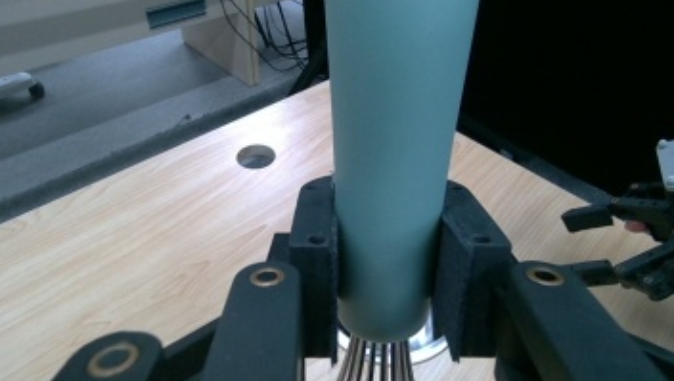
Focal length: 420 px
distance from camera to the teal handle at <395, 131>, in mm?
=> Approx. 72 mm
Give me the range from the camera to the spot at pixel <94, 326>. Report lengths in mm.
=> Approx. 360 mm
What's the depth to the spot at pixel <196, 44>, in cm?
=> Approx. 189.2 cm
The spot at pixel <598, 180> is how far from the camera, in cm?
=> Approx. 122.8 cm
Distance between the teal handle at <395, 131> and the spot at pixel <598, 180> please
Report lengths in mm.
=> Approx. 1387 mm
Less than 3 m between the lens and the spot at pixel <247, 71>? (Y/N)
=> Y
